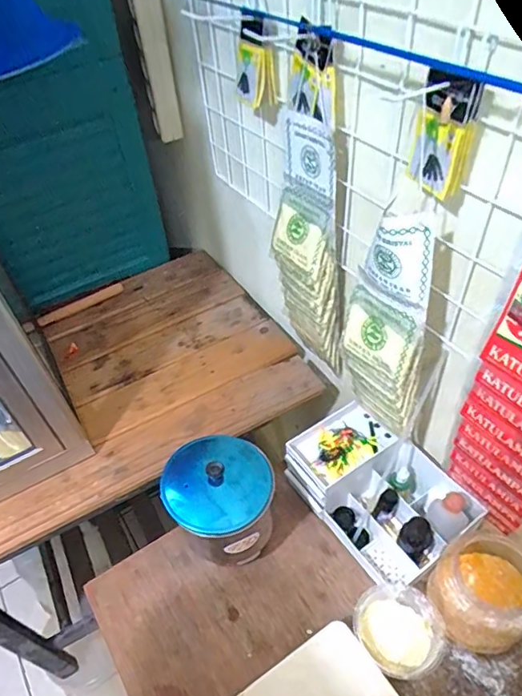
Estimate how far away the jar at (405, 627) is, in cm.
60.8
